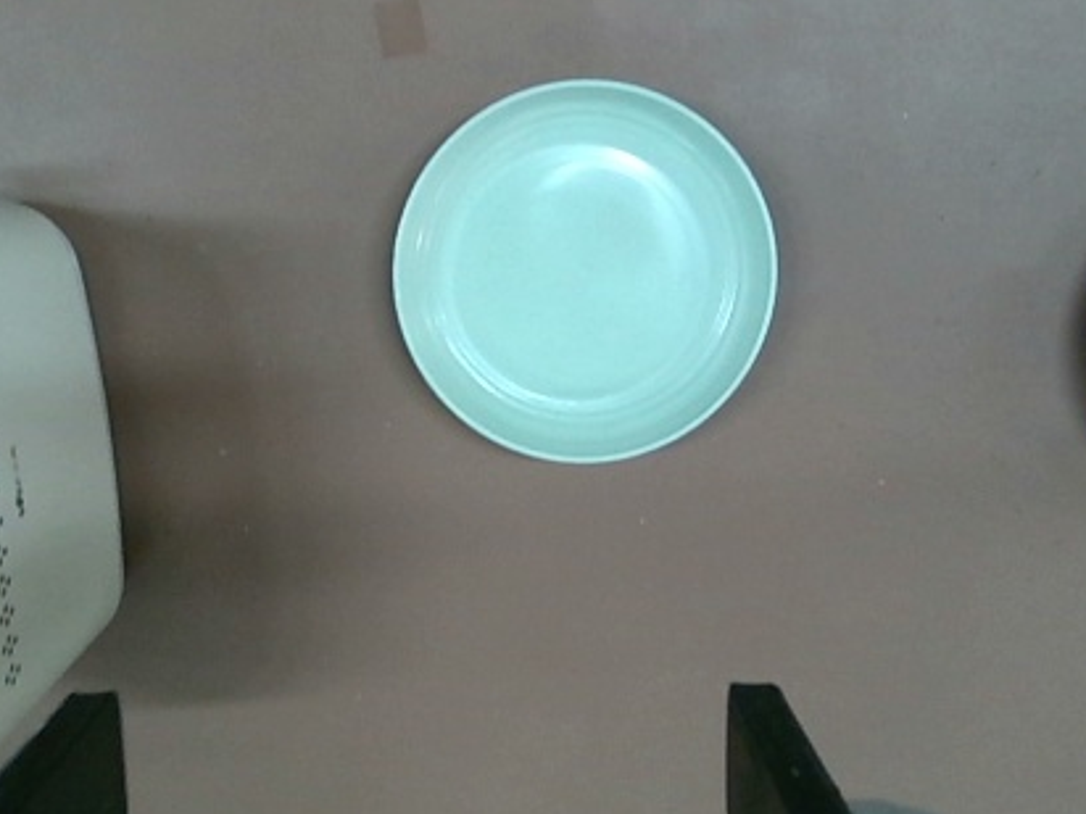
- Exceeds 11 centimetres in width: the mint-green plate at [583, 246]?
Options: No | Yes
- Yes
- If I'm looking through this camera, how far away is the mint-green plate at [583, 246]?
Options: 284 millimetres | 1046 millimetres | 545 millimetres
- 545 millimetres
